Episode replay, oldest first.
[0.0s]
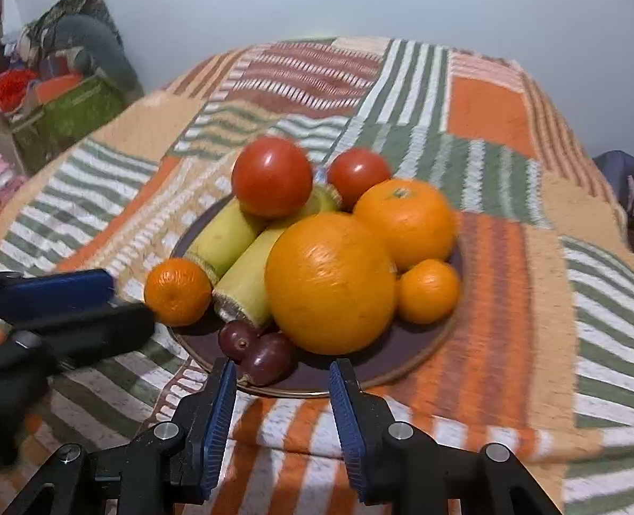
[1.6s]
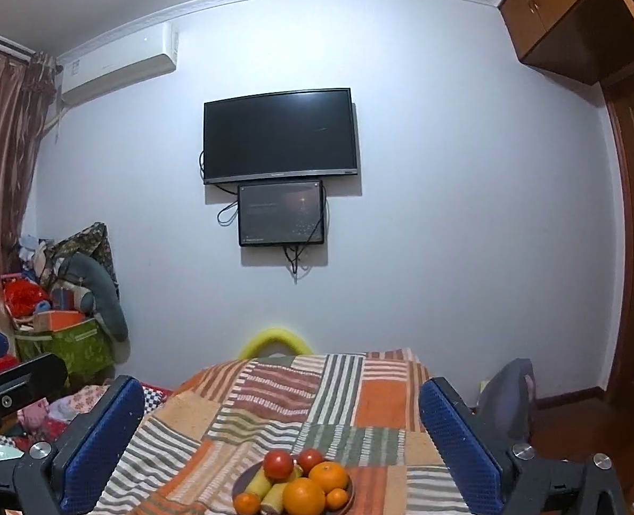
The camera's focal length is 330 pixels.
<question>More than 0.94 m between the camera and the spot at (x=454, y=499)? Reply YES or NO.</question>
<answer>NO.</answer>
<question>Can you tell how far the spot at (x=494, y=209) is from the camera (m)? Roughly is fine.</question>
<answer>1.50 m.</answer>
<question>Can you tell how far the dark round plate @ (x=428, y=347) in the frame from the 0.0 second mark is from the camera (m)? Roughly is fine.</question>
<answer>0.15 m.</answer>
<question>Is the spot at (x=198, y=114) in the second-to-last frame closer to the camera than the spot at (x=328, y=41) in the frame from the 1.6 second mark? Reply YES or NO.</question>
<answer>YES.</answer>
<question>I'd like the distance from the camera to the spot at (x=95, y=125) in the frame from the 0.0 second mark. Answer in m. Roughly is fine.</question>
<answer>1.16 m.</answer>
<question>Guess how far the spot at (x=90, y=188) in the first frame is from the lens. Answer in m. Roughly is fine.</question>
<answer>0.30 m.</answer>
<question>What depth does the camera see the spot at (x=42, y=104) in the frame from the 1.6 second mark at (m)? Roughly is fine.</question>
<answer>1.53 m.</answer>
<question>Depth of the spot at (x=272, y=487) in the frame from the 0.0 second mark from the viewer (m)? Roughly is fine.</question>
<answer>0.12 m.</answer>
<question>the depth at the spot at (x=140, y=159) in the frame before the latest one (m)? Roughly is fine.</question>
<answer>0.34 m.</answer>
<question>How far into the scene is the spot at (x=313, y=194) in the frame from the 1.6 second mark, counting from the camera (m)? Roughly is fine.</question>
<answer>1.46 m.</answer>
